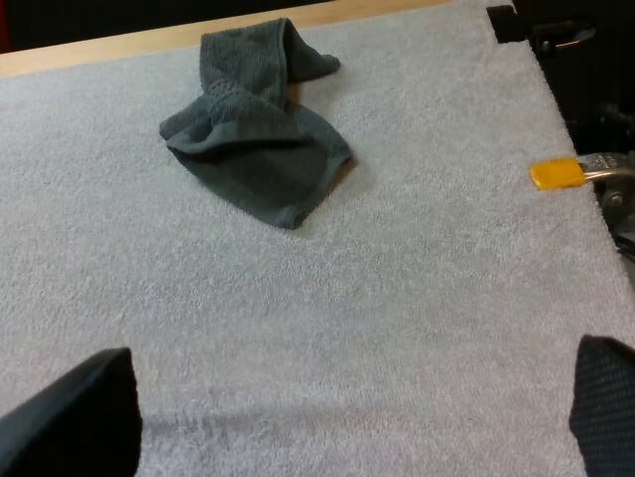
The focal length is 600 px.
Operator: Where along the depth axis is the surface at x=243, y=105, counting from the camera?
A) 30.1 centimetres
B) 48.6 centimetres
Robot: B)
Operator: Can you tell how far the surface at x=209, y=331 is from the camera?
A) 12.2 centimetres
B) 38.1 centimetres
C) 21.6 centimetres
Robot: B)
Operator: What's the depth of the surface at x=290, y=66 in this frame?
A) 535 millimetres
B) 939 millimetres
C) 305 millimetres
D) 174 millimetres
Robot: A)
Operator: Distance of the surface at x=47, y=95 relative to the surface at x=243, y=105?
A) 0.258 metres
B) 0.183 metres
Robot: A)
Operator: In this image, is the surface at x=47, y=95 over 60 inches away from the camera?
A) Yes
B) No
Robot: B)
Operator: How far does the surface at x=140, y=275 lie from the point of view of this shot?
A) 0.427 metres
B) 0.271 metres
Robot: A)
